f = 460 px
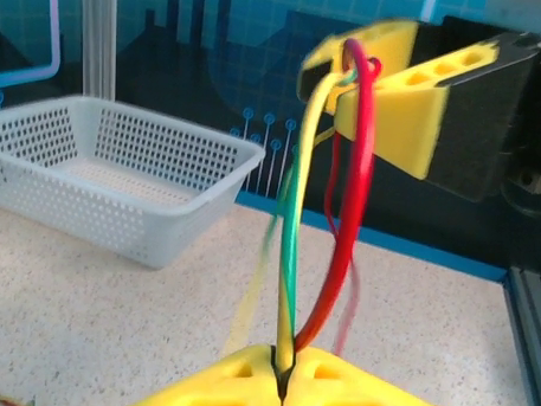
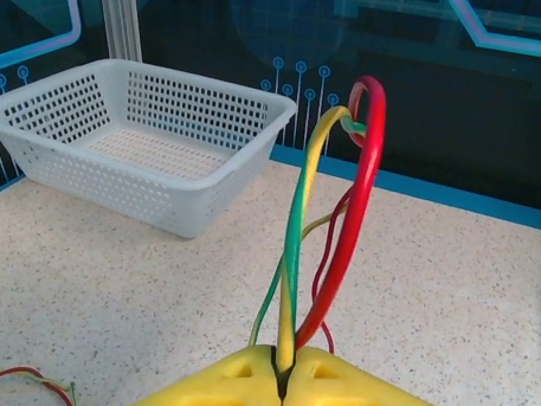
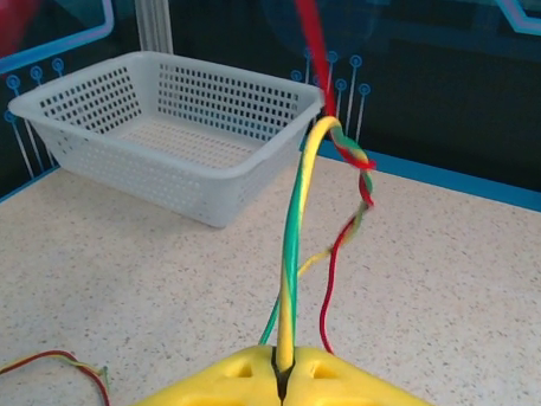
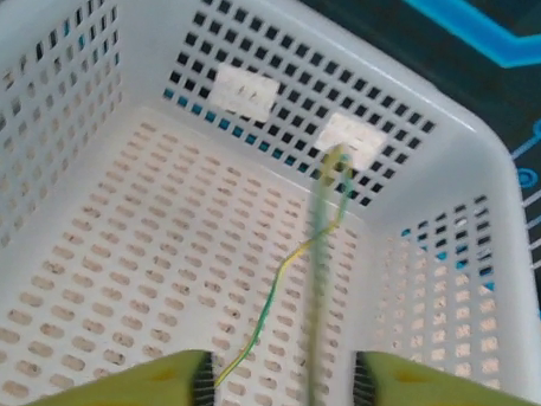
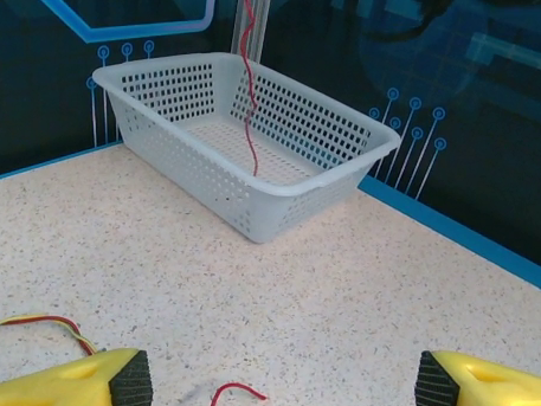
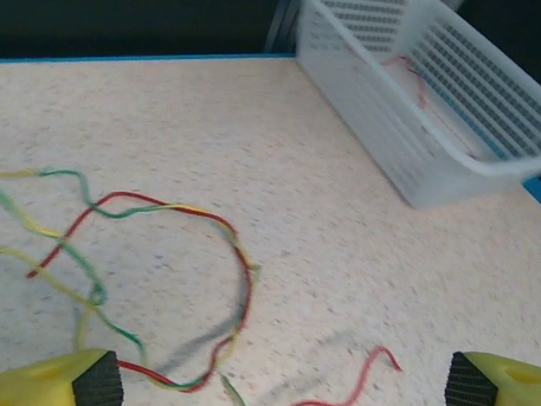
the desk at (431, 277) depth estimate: 17.3 inches
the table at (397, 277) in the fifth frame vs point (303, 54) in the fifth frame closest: The table at (397, 277) in the fifth frame
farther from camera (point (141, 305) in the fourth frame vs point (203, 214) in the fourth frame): Point (203, 214) in the fourth frame
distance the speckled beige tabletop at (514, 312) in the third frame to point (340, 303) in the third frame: 6.7 inches
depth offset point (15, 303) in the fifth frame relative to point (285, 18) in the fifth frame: -13.1 inches
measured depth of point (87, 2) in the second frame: 27.4 inches
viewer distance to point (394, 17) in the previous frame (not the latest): 24.7 inches
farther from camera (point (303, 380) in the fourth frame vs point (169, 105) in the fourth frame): Point (169, 105) in the fourth frame
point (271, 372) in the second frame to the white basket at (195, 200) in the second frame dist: 16.2 inches
